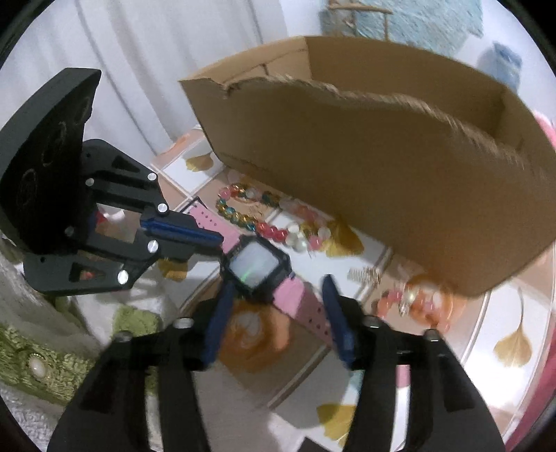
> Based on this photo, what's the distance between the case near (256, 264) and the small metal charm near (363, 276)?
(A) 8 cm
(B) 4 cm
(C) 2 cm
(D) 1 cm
A
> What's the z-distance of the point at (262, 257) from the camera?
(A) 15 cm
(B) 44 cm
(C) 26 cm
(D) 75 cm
A
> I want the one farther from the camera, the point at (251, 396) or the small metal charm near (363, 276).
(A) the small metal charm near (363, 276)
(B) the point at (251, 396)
A
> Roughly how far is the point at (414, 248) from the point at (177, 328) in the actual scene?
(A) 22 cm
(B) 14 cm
B
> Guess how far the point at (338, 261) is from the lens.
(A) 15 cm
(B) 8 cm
A
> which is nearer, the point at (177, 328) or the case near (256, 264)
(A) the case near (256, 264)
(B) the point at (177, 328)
B
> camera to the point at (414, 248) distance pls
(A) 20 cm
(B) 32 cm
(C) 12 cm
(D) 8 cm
C
